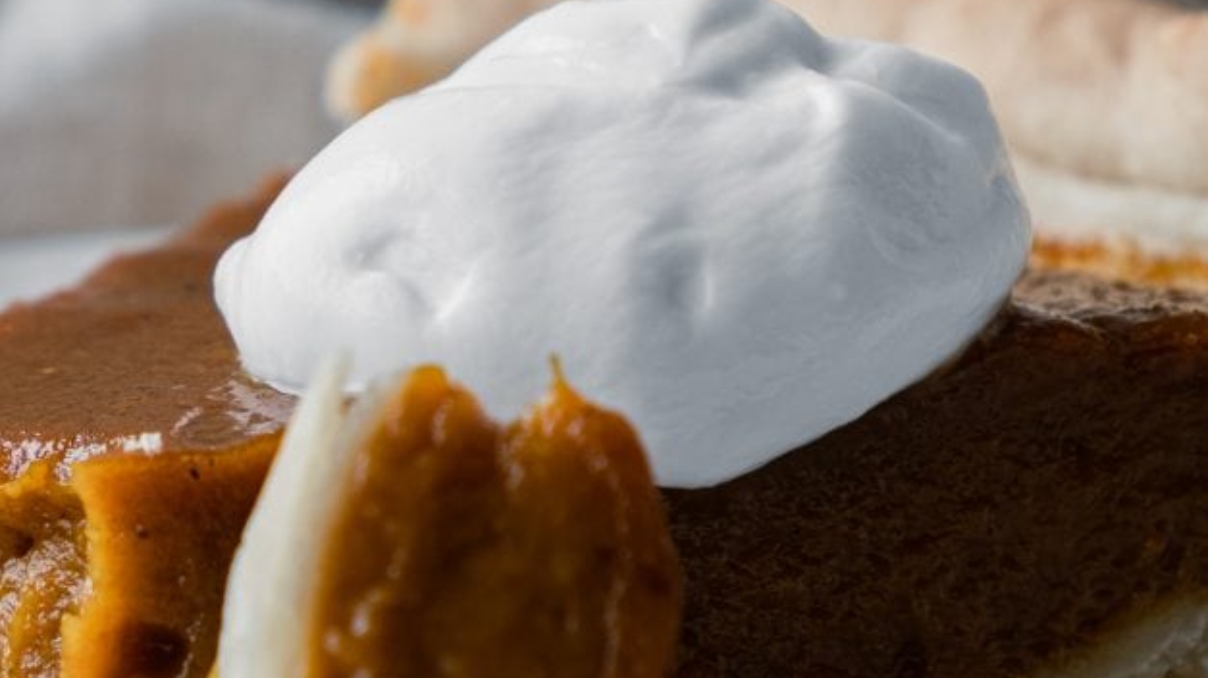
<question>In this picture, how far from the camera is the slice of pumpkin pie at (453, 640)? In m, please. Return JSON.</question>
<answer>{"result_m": 0.294}</answer>
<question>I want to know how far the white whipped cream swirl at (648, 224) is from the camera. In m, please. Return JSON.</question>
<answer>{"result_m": 0.320}</answer>
